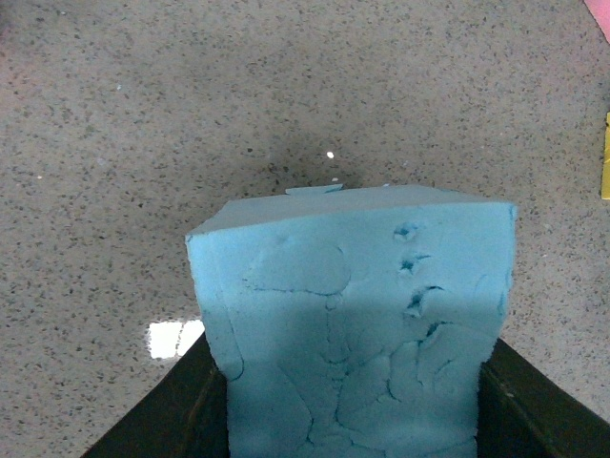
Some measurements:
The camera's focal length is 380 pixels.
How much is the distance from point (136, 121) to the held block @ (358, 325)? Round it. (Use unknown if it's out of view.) ~0.20m
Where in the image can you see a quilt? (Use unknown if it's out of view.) unknown
